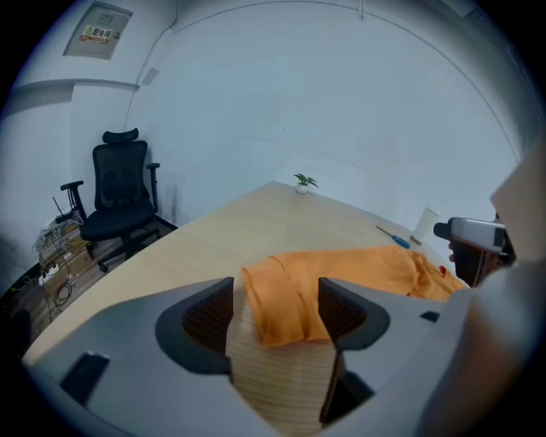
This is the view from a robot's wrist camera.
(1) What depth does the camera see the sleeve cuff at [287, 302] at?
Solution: 127 millimeters.
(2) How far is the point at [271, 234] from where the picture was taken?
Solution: 250 millimeters.
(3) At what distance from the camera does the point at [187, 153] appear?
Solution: 790 millimeters.
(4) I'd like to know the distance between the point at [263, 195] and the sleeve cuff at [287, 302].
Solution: 372 millimeters.
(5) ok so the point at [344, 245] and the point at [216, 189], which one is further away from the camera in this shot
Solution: The point at [216, 189].
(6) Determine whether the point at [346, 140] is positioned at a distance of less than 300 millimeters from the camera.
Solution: No.
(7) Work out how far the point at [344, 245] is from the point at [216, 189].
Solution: 847 millimeters.
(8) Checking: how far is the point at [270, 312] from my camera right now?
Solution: 116 millimeters.
